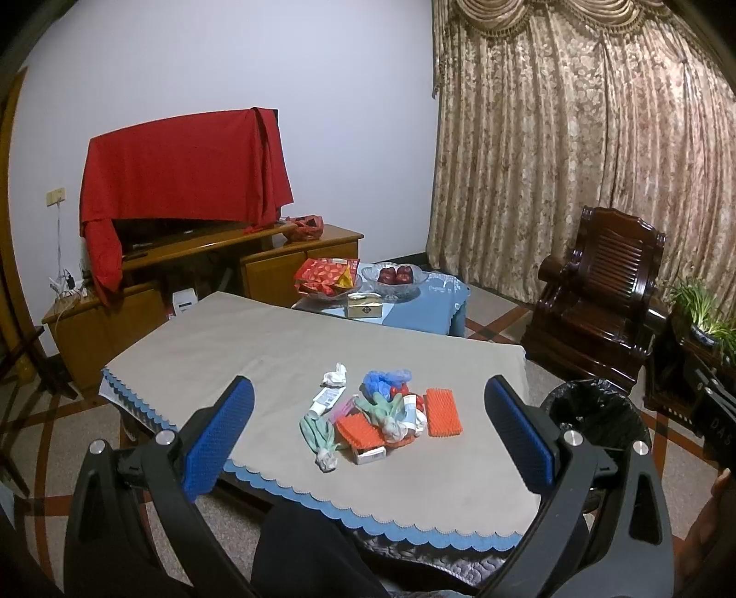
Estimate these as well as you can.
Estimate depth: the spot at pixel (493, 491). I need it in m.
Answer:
Looks like 0.39 m.
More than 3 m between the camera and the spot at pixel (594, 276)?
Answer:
no
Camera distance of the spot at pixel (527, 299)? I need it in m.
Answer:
I'd say 2.27 m.
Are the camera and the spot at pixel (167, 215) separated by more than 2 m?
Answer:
no
